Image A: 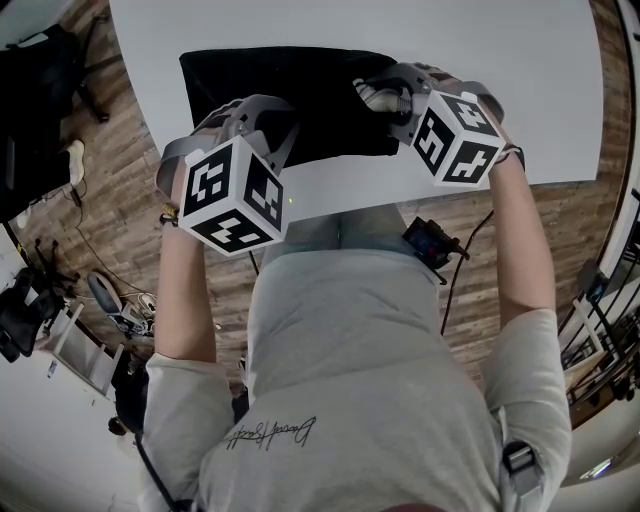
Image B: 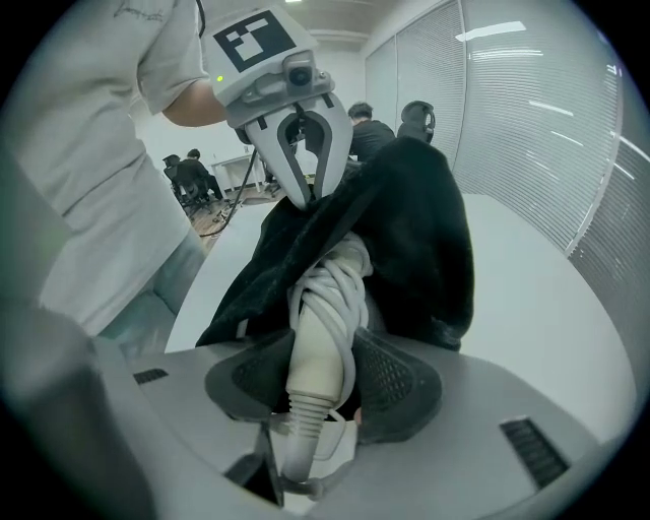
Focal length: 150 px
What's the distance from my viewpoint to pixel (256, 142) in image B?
108 mm

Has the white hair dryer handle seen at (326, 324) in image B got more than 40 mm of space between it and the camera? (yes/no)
yes

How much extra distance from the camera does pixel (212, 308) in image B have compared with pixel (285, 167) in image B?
44 mm

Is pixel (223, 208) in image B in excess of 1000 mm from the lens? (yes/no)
yes

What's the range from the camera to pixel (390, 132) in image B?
872 mm

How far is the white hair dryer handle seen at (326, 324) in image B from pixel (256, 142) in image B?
154 mm

